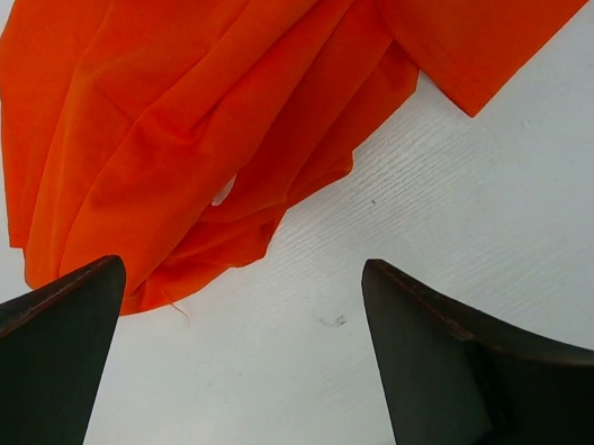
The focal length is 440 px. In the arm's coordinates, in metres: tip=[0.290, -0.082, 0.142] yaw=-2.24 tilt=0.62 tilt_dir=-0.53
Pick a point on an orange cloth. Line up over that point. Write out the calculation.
Orange cloth: at (169, 69)
Spot straight below the gripper: (264, 204)
Error right in the image ≈ -0.043 m
Error up in the image ≈ 0.068 m
Image right, in the arm's axes = (cos(yaw), sin(yaw)) = (cos(-2.24), sin(-2.24)) = (-0.620, -0.784)
Image up, in the arm's axes = (-sin(yaw), cos(yaw)) = (0.784, -0.620)
Move = error right × image right + error up × image up = -0.043 × (-0.620, -0.784) + 0.068 × (0.784, -0.620) = (0.080, -0.008) m
Goal = tip + move = (0.290, -0.082) + (0.080, -0.008) = (0.370, -0.090) m
Distance to move = √(0.080² + (-0.008)²) = 0.080 m
Lined up already (within 0.02 m)? 0.080 ≥ 0.02, so no
